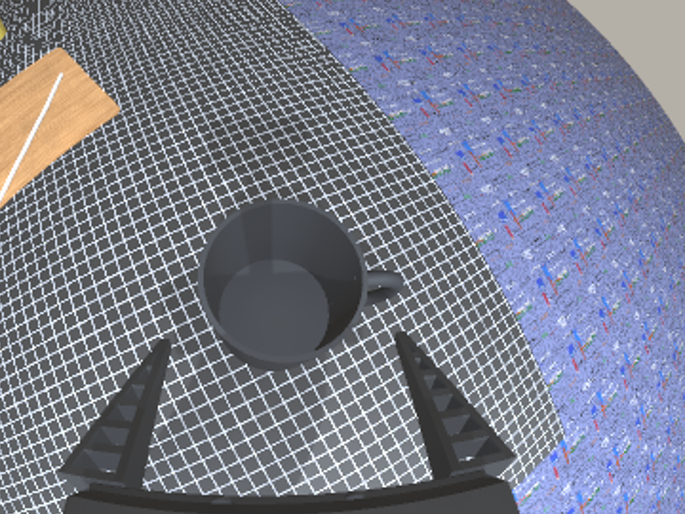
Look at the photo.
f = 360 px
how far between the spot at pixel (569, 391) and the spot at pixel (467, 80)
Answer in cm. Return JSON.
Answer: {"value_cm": 130.2}
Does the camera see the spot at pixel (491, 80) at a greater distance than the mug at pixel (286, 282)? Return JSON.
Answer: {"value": true}
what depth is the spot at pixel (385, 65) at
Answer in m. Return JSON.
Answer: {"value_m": 1.323}
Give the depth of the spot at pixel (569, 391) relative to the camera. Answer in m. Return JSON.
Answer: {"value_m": 1.011}
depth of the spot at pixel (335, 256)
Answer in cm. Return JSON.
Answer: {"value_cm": 22.4}
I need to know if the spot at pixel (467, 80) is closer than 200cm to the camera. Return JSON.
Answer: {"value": true}
